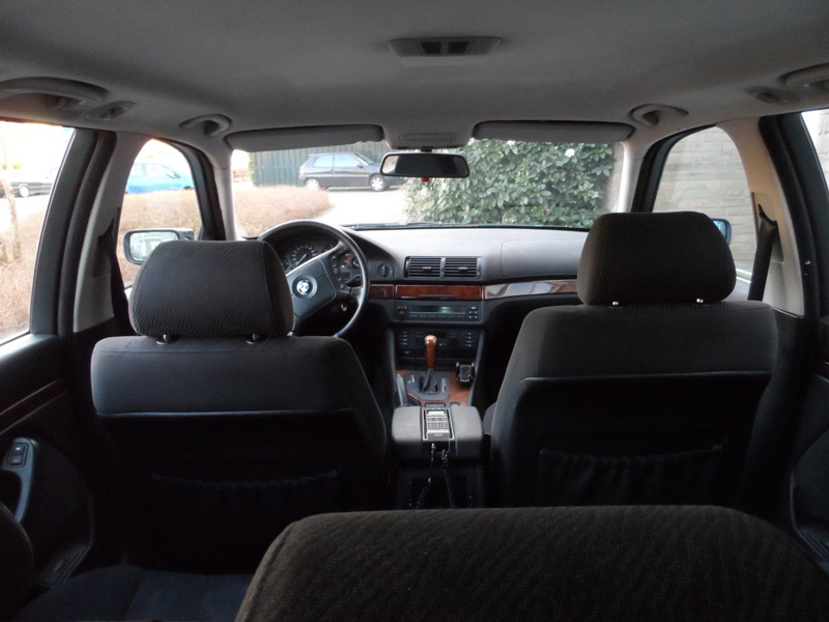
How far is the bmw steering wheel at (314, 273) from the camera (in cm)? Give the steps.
Edges: (296, 220), (295, 332)
Real span: about 35.2 cm
Span in the image = sqrt((296 - 295)^2 + (332 - 220)^2) = 112 px
Focal length: about 570 px
Distance = focal length * real span / span in the image = 570 * 35.2 / 112 = 179.1 cm
